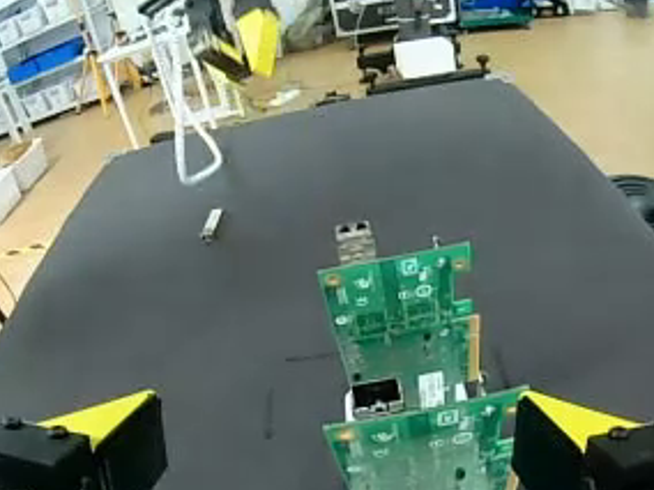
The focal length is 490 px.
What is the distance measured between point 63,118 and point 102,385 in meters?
4.516

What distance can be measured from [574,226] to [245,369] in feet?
1.027

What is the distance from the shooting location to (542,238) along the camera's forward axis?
40.6 cm

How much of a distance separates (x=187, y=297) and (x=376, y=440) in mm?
329

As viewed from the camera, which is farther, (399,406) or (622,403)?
(622,403)

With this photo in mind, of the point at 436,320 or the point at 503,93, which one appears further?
the point at 503,93

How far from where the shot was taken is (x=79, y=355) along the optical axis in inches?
15.97

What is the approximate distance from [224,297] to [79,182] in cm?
273.9

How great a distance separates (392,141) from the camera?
0.604m

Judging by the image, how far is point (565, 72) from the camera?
248.8 cm

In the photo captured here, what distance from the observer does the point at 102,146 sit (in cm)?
310.2

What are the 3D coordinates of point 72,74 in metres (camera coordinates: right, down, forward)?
(-2.343, -1.526, 3.809)

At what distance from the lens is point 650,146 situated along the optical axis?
173.9 cm

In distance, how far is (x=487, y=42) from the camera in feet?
10.188

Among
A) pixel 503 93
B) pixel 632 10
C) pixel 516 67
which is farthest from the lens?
pixel 632 10

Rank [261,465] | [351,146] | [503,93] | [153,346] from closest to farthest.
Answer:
1. [261,465]
2. [153,346]
3. [351,146]
4. [503,93]

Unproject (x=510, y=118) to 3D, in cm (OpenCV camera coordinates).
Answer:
(24.2, -16.8, 59.8)

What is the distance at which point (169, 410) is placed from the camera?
341mm

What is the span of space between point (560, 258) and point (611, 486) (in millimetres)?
354

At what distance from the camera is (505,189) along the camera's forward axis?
474 millimetres

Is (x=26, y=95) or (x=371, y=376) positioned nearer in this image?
(x=371, y=376)

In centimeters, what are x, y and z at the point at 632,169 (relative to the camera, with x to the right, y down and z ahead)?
(121.0, -29.8, 164.5)

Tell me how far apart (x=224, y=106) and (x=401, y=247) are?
2575 millimetres
